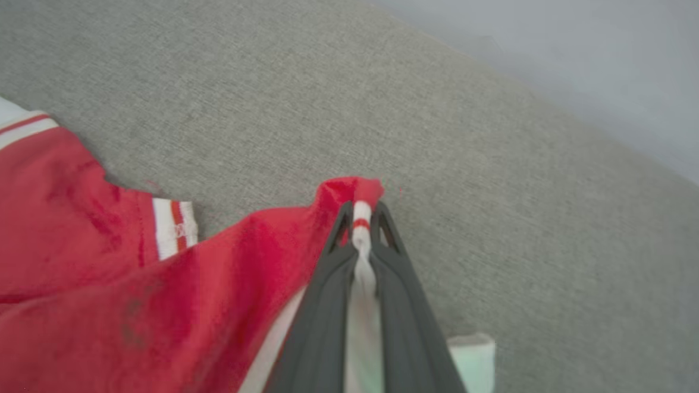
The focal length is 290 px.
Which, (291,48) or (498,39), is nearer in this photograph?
(291,48)

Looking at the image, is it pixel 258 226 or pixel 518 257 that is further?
pixel 518 257

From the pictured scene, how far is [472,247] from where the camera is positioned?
0.145 metres

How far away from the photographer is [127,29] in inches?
6.17

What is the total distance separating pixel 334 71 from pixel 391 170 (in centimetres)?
6.9

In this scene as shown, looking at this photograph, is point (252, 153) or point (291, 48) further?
point (291, 48)

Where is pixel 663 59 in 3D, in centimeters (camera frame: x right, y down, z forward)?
(29.3, -12.7, 23.8)

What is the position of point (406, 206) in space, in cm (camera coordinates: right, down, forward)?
(2.9, 0.5, 14.6)

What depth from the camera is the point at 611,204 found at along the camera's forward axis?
170mm

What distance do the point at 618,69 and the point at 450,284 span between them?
1.015 feet

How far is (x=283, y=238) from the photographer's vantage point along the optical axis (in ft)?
0.397

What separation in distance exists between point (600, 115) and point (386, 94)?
0.313 metres

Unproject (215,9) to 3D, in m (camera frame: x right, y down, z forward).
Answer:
(-0.081, -0.112, 0.171)

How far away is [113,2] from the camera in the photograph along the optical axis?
0.532 feet

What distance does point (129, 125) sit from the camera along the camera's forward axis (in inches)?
5.47

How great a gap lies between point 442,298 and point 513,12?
296 mm

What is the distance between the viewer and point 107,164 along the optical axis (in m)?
0.132

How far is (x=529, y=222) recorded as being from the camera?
15.5 cm

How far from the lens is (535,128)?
0.181m

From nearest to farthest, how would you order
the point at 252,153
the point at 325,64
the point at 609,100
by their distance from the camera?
the point at 252,153 < the point at 325,64 < the point at 609,100

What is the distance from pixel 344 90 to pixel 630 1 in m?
0.268

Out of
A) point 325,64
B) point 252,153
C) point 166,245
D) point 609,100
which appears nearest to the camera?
point 166,245

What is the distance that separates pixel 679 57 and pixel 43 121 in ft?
1.513
